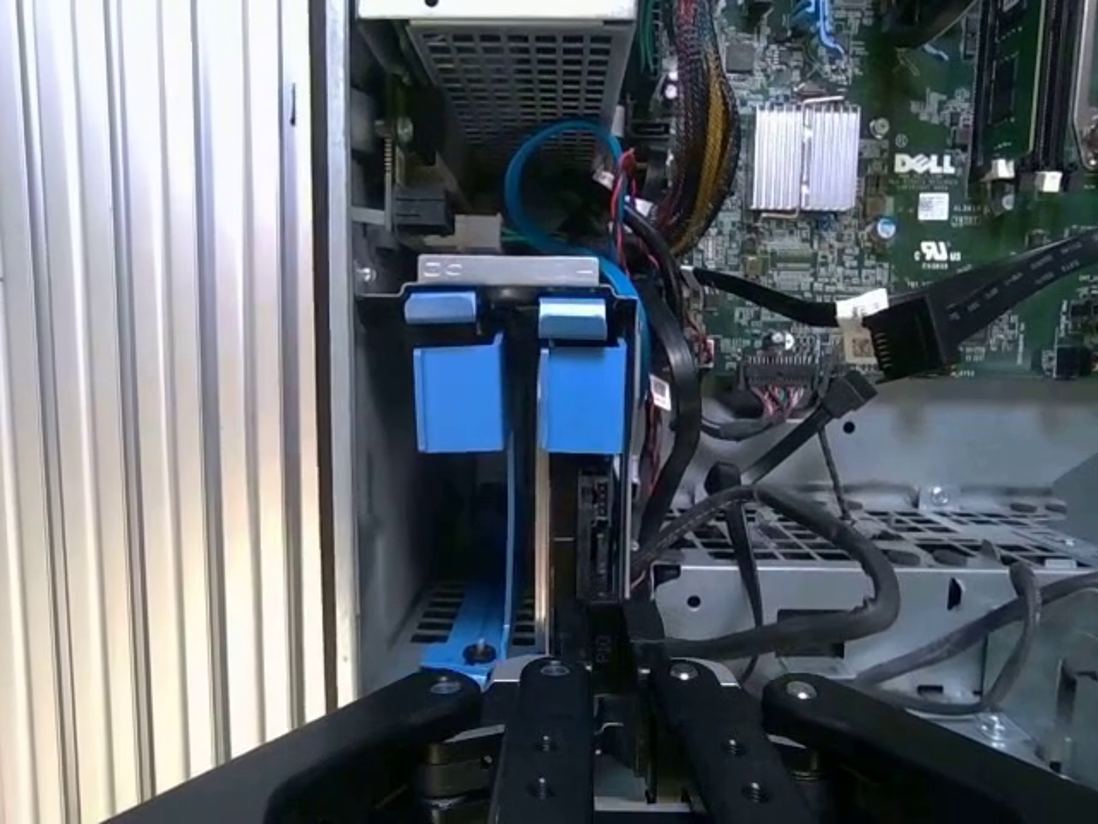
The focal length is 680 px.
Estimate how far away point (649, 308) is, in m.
0.21
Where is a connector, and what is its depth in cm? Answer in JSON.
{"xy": [913, 344], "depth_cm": 12.7}
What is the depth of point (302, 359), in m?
0.32
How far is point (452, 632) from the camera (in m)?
0.23
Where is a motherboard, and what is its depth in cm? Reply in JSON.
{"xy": [947, 196], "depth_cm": 29.0}
